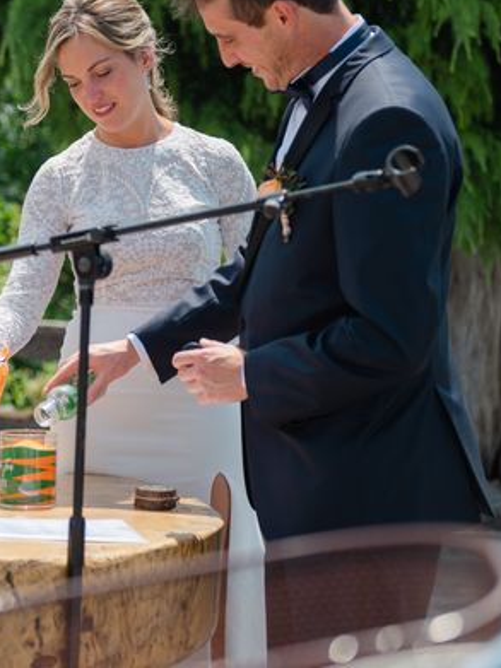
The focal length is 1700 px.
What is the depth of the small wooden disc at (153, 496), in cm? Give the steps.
Endpoints: (133, 497), (179, 499)
True size ~ 9.7 cm
Size in the image = sqrt((179 - 133)**2 + (499 - 497)**2) = 46 px
Depth = focal length * true size / size in the image = 1700 * 9.7 / 46 = 358.5 cm
